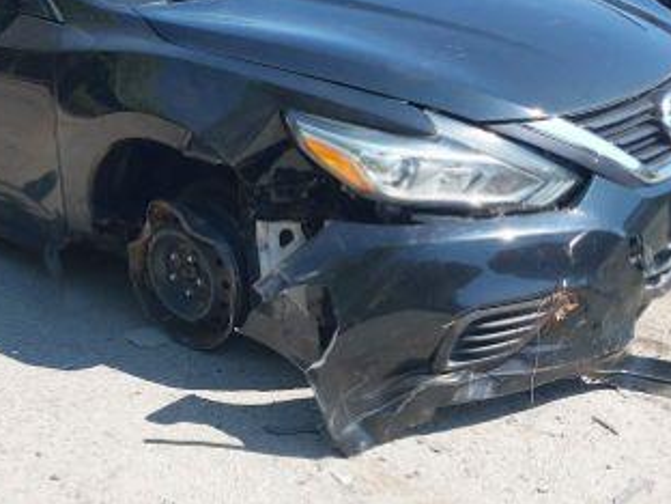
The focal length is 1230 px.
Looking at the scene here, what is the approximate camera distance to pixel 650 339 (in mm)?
4155

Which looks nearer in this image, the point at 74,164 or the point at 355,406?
the point at 355,406

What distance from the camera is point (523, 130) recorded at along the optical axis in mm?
3396

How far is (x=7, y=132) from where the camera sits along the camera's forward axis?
170 inches

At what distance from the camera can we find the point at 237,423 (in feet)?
12.2

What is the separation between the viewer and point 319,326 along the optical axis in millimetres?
3421

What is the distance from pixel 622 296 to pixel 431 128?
0.71 m

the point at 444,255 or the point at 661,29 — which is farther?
the point at 661,29

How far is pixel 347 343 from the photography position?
11.0 feet

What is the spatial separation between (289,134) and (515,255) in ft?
2.29

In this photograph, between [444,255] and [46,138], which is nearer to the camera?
[444,255]

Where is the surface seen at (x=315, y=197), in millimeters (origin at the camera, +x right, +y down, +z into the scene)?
(-58, -153, 3440)

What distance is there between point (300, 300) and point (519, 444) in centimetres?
76

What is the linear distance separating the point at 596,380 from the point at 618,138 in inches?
29.4

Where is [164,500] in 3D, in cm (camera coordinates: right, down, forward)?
(-47, 68, 337)

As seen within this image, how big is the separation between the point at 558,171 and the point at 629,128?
363 millimetres

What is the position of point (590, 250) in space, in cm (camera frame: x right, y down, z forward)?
(67, 0, 337)

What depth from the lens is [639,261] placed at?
11.5 feet

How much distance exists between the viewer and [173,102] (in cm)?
371

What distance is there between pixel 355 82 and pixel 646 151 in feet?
2.89

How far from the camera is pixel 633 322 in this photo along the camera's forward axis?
3.62 metres
